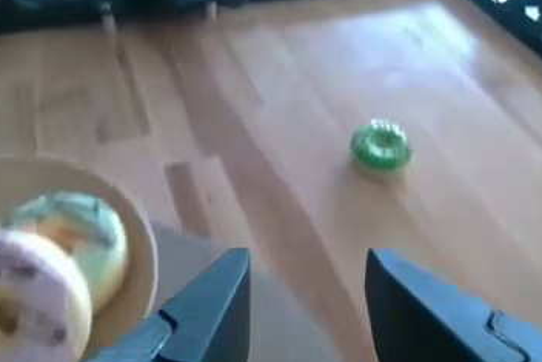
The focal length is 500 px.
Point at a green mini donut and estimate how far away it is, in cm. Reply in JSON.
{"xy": [378, 144], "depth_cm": 39.6}
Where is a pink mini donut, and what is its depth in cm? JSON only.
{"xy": [5, 316], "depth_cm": 25.3}
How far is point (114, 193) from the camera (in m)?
0.337
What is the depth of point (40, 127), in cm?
41.8
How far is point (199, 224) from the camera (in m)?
0.356
